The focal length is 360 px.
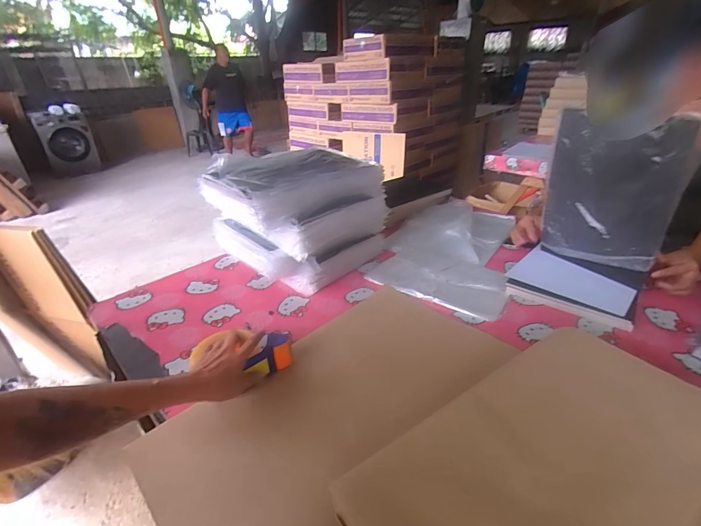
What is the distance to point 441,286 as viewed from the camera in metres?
0.925

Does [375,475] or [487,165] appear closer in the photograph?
[375,475]

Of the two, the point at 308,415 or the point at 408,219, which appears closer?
the point at 308,415

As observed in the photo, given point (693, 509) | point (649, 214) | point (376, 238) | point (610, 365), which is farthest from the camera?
point (376, 238)

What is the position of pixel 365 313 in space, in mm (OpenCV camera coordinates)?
(34, 119, 837)

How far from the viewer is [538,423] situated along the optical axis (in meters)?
0.474

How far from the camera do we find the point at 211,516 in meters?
0.471

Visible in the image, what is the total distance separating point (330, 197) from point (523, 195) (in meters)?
2.111

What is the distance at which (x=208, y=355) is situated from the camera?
0.602 m

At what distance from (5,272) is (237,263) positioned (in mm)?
1092

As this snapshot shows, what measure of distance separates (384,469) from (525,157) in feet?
7.574

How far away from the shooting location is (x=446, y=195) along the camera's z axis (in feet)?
4.738

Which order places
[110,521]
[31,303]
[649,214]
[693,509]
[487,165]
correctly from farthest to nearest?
[487,165], [31,303], [110,521], [649,214], [693,509]

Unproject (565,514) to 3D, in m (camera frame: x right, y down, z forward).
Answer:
(0.232, 0.271, 0.386)

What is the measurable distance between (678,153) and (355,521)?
869 mm

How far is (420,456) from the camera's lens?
45.7cm

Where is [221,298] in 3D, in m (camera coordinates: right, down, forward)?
(-0.330, 0.090, 0.916)

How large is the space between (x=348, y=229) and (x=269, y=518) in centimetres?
63.9

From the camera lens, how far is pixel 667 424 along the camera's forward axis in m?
0.477

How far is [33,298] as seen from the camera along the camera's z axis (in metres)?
1.475

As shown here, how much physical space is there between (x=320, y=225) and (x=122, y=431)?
132.7 cm

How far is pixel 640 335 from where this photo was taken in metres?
0.764
